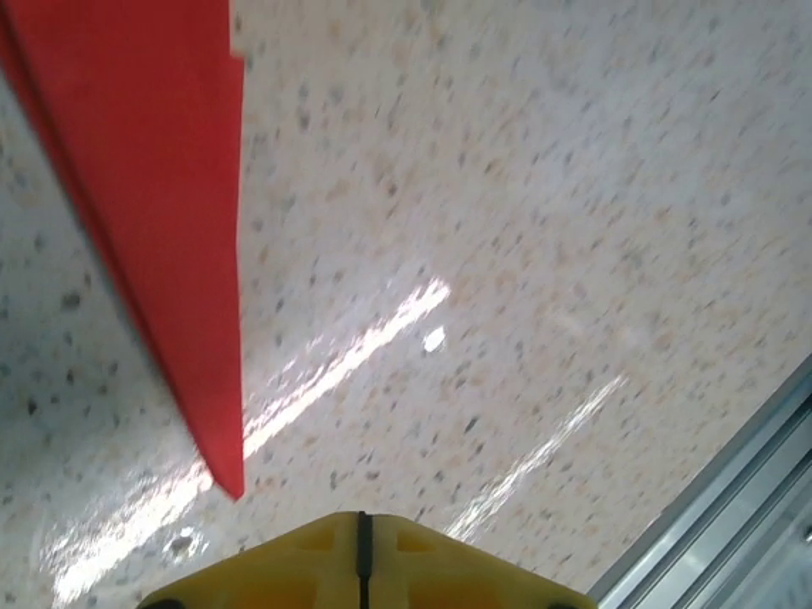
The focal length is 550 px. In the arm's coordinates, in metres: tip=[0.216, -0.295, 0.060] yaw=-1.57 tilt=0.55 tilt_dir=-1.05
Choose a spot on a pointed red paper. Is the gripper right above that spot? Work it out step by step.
Pointed red paper: at (146, 186)
Going straight down, the gripper lands at: (271, 441)
Error right in the picture ≈ -0.025 m
Error up in the picture ≈ 0.060 m
Picture right, in the arm's axes = (cos(yaw), sin(yaw)) = (cos(-1.57), sin(-1.57)) = (0.001, -1.000)
Picture up, in the arm's axes = (-sin(yaw), cos(yaw)) = (1.000, 0.001)
Move = error right × picture right + error up × picture up = -0.025 × (0.001, -1.000) + 0.060 × (1.000, 0.001) = (0.060, 0.025) m
Target = tip + move = (0.216, -0.295) + (0.060, 0.025) = (0.276, -0.270) m
Distance to move = √(0.060² + 0.025²) = 0.065 m
Lined up (within 0.02 m)? 0.065 ≥ 0.02, so no
